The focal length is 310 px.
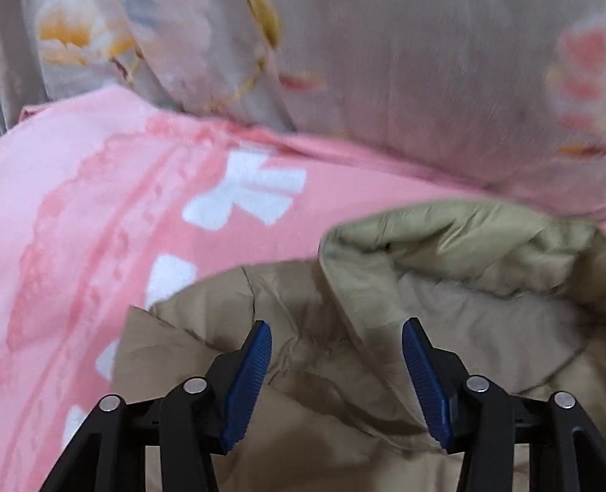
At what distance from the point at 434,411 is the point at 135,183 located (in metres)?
0.292

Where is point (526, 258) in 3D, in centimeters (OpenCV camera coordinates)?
(14.8, 0.8, 16.7)

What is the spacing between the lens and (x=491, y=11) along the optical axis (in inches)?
4.82

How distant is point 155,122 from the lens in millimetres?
312

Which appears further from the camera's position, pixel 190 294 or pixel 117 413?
pixel 190 294

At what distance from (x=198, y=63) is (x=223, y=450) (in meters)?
0.318

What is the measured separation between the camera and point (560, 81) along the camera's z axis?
0.135m

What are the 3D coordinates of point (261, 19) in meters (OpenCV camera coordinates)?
(-0.039, -0.182, 0.200)

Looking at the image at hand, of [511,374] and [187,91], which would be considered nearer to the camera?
[511,374]

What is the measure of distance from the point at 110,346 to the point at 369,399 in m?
0.191

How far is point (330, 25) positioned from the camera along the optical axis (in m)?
0.186

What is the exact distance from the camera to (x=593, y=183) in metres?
0.197

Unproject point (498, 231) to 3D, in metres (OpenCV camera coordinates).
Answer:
(0.115, -0.009, 0.156)

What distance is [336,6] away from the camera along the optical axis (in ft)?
0.556

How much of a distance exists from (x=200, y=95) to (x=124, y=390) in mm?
297

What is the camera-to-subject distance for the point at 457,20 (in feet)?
0.462

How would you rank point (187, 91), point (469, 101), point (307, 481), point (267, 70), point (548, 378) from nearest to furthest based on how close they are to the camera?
point (307, 481), point (548, 378), point (469, 101), point (267, 70), point (187, 91)

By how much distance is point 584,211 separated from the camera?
9.60 inches

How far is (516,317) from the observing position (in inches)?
6.86

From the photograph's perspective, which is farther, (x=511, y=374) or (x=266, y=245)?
(x=266, y=245)

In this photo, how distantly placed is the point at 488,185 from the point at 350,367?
0.243 metres

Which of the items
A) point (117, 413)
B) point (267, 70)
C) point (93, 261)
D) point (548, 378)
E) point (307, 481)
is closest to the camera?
point (117, 413)

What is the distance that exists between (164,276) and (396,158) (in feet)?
0.813
